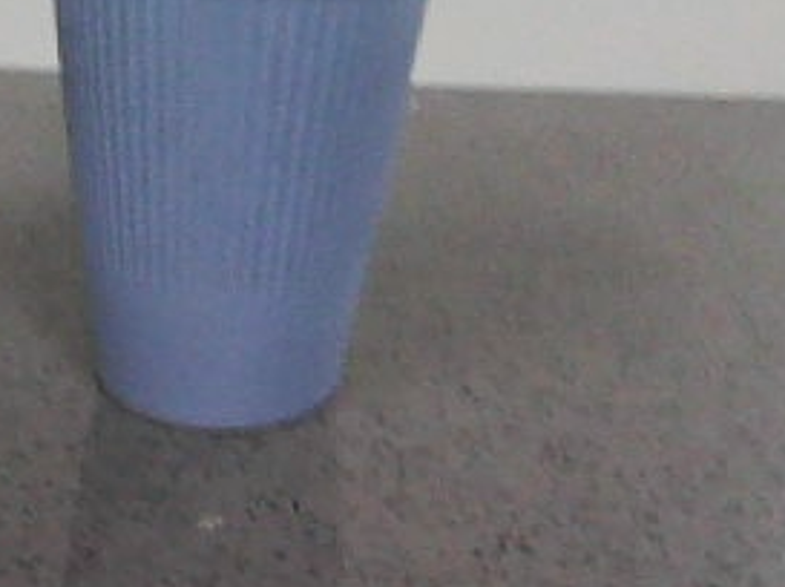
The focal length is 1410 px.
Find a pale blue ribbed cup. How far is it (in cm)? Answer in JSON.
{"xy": [237, 159], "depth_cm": 27.1}
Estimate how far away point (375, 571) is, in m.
0.27
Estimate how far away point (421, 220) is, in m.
0.44
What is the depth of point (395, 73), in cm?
27.9
